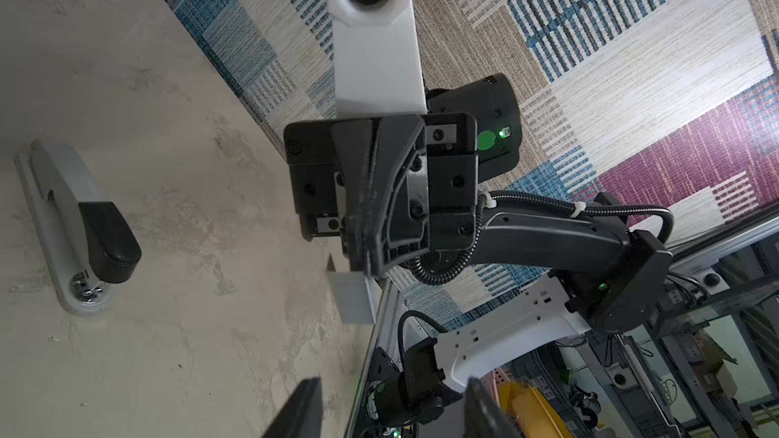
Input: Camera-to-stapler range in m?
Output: 0.275
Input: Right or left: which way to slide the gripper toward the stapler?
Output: left
